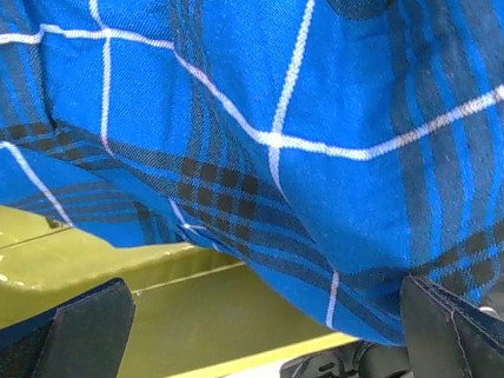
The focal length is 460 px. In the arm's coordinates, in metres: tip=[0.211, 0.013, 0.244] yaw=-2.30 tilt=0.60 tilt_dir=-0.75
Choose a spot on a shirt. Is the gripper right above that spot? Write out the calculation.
Shirt: pixel (260, 94)
Going straight down, the gripper lands at: (268, 245)
Error right in the image ≈ -0.001 m
Error up in the image ≈ 0.060 m
Image right, in the arm's axes = (cos(yaw), sin(yaw)) = (cos(-2.30), sin(-2.30)) = (-0.666, -0.746)
Image up, in the arm's axes = (-sin(yaw), cos(yaw)) = (0.746, -0.666)
Move = error right · image right + error up · image up = -0.001 · (-0.666, -0.746) + 0.060 · (0.746, -0.666) = (0.045, -0.039) m
Goal = tip + move = (0.211, 0.013) + (0.045, -0.039) = (0.256, -0.026) m
Distance to move = √(0.045² + (-0.039)²) = 0.060 m
Lined up (within 0.02 m)? 0.060 ≥ 0.02, so no
